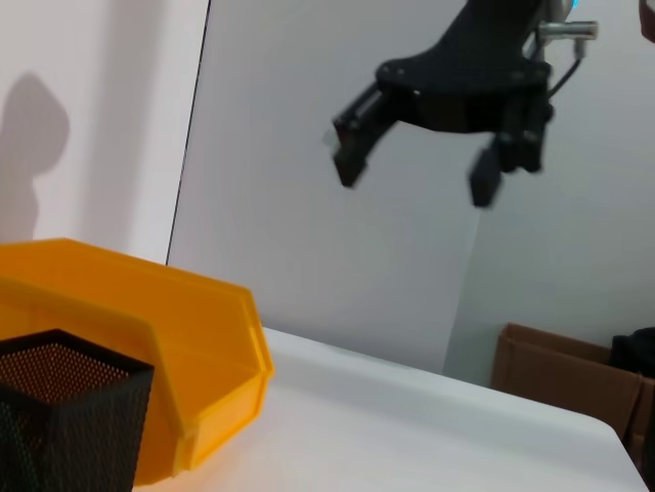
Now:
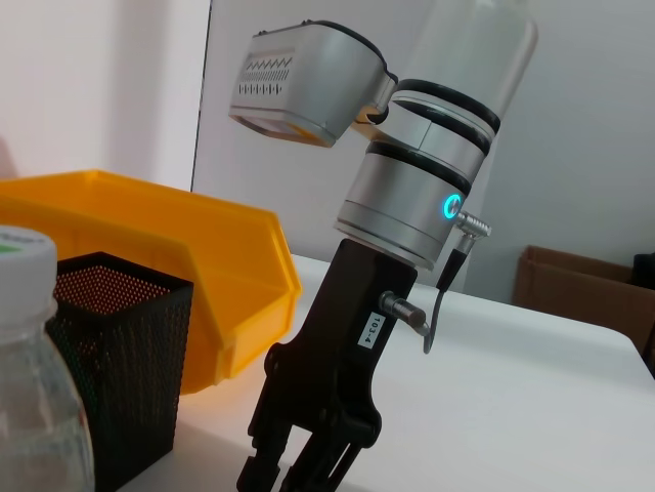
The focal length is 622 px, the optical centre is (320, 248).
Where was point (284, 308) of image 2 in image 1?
[254, 390]
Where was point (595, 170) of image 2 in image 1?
[571, 251]
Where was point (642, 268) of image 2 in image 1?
[620, 349]
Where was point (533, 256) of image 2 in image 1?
[513, 334]
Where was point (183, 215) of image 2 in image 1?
[153, 289]
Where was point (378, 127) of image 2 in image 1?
moved
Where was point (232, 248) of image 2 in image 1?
[202, 325]
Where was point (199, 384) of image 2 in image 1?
[155, 476]
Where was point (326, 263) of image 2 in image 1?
[302, 340]
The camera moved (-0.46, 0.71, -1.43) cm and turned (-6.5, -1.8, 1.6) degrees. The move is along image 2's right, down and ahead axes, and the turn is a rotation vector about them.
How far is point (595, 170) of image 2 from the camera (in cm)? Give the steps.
In image 1: (571, 251)
Lens distortion: small
With the camera's turn undone = (571, 251) rotated by (6.5, 1.8, -1.6) degrees = (595, 172)
Shift in y = 172 - 170 = 2 px, too small to triangulate
Estimated depth ~ 287.6 cm
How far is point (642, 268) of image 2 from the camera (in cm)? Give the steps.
In image 1: (620, 349)
Lens distortion: small
With the camera's turn undone = (620, 349) rotated by (6.5, 1.8, -1.6) degrees = (643, 270)
Shift in y = 270 - 268 = 2 px, too small to triangulate
Estimated depth ~ 274.9 cm
